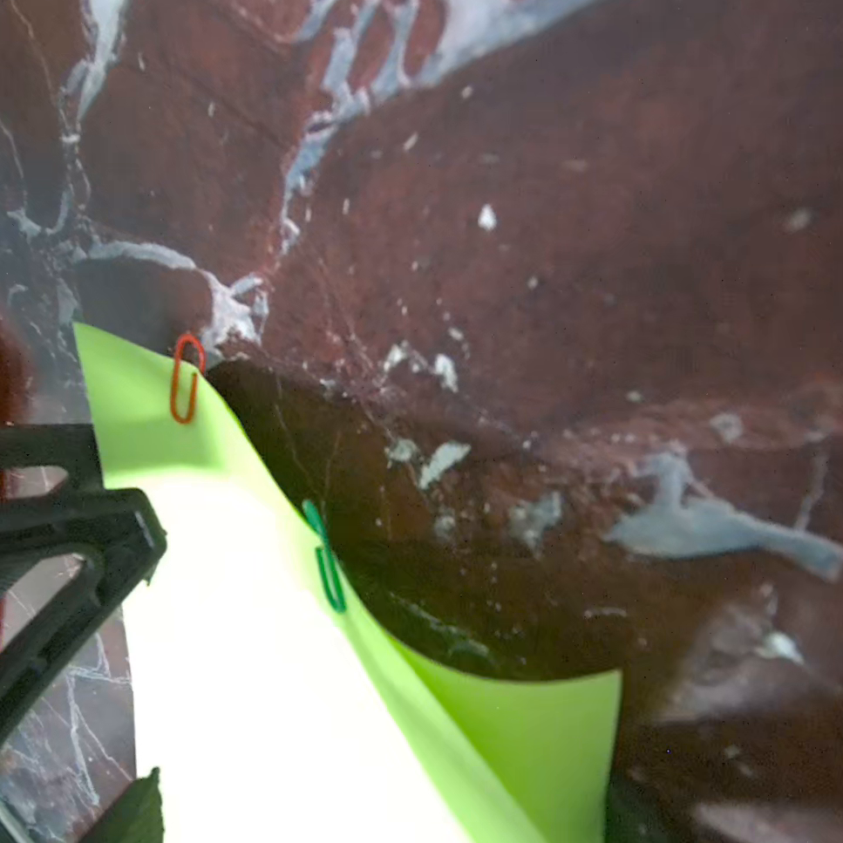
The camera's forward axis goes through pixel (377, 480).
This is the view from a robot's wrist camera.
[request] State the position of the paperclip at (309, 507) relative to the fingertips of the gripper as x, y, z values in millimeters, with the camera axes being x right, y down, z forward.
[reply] [-14, -44, 26]
